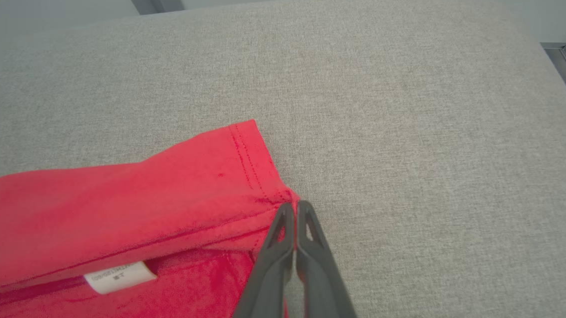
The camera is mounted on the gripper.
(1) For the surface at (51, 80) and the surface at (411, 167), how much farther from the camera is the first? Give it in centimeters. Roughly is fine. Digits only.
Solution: 6
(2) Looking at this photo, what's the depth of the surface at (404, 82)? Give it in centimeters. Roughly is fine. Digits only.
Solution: 20
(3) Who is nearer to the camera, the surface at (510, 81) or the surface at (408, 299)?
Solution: surface at (408, 299)
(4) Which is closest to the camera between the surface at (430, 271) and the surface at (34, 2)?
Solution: surface at (430, 271)
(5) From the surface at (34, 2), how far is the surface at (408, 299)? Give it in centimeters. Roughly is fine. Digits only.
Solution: 80
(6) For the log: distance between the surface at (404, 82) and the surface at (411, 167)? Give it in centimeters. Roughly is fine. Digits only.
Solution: 7
